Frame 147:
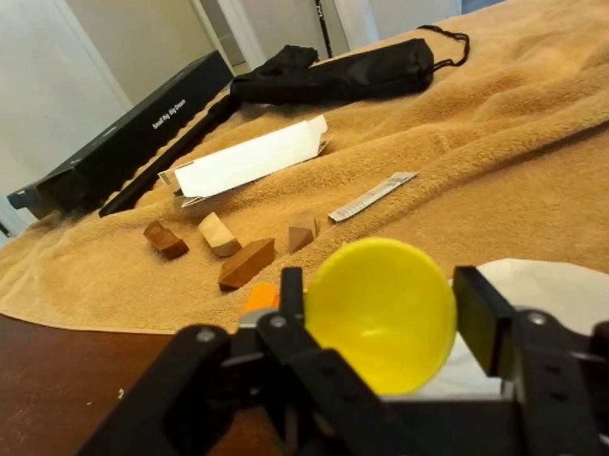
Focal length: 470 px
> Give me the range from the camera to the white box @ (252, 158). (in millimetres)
Roughly 504 millimetres.
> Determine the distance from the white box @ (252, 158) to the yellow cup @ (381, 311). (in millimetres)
Roughly 363 millimetres.
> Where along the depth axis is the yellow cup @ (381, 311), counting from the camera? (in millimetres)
Roughly 166 millimetres.
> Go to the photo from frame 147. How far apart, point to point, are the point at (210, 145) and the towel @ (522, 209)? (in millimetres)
Roughly 467 millimetres.
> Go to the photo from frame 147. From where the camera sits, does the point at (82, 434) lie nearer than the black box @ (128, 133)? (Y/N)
Y.
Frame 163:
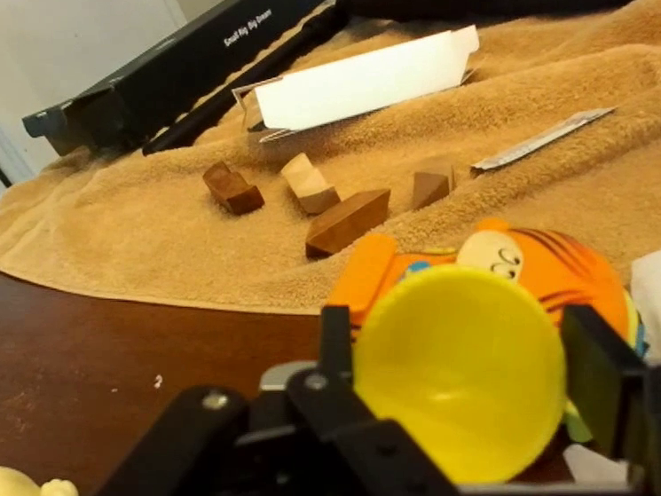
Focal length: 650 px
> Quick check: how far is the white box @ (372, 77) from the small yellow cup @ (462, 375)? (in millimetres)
Roughly 361 millimetres.
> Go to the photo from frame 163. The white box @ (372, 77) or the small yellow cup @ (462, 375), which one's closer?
The small yellow cup.
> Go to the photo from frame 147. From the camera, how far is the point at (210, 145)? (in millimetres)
Roughly 690 millimetres.
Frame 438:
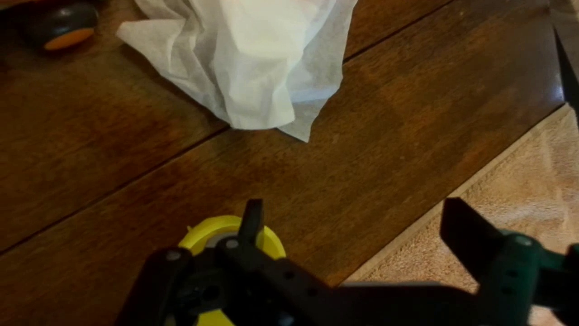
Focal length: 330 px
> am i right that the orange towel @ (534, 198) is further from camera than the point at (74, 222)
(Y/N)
Y.
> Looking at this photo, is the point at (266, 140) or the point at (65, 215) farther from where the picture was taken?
The point at (266, 140).
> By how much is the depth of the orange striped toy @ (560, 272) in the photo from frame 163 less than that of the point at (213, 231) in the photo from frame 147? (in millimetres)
226 millimetres.
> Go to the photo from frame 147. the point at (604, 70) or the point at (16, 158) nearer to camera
The point at (604, 70).
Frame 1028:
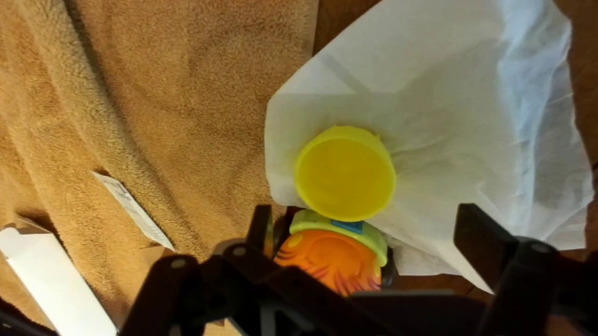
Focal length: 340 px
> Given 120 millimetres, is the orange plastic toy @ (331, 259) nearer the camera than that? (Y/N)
N.
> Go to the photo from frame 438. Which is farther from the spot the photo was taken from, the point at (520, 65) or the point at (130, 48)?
The point at (520, 65).
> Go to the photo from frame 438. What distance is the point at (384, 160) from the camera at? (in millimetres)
Roughly 246 millimetres.
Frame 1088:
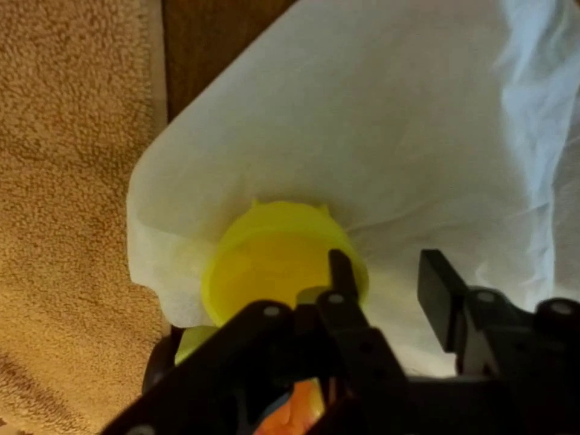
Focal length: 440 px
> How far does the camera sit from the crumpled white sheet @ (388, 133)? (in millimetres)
Roughly 157 millimetres.
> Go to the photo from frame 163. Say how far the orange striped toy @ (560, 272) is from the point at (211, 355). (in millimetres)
Roughly 218 millimetres.
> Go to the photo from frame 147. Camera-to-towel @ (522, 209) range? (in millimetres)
Roughly 350 millimetres.
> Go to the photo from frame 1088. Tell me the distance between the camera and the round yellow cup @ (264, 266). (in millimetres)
Roughly 169 millimetres.
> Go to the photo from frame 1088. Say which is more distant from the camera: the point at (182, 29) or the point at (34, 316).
The point at (34, 316).
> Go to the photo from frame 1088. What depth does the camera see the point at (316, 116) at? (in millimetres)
Roughly 156 millimetres.
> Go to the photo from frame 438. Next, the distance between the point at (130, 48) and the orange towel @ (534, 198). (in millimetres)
Roughly 373 millimetres.
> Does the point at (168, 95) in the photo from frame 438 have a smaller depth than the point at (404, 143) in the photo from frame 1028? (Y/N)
Y.
